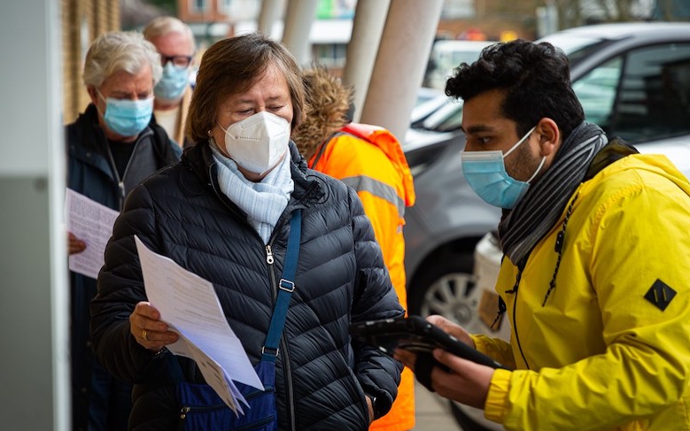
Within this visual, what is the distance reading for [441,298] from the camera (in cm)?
724

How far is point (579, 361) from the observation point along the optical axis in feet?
6.91

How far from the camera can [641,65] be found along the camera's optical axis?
23.7 feet

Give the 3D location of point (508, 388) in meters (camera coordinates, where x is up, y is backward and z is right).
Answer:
(-0.38, -2.09, 0.36)

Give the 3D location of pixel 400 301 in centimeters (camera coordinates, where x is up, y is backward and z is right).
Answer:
(-31, -349, 20)

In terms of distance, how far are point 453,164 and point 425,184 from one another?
26 cm

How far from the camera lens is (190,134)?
260cm

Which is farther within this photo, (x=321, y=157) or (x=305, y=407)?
(x=321, y=157)

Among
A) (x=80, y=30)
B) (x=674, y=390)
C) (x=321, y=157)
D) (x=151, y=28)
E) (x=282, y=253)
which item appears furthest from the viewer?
(x=80, y=30)

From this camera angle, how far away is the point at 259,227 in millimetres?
2436

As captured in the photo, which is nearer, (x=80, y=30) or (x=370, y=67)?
(x=370, y=67)

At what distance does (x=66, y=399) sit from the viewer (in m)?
1.67

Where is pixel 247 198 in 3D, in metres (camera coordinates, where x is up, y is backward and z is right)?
(0.04, -2.40, -0.24)

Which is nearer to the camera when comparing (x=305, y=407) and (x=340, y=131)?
(x=305, y=407)

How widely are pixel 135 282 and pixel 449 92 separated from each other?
964mm

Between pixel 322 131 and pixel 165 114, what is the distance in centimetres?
200

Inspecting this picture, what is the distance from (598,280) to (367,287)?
0.75 metres

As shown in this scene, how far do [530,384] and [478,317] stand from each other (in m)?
3.48

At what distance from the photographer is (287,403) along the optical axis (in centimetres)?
238

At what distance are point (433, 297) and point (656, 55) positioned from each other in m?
2.49

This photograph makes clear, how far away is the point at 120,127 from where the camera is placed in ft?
13.0

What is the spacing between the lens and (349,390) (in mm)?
2507

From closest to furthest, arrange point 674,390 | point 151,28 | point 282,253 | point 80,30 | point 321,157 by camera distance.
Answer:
point 674,390, point 282,253, point 321,157, point 151,28, point 80,30
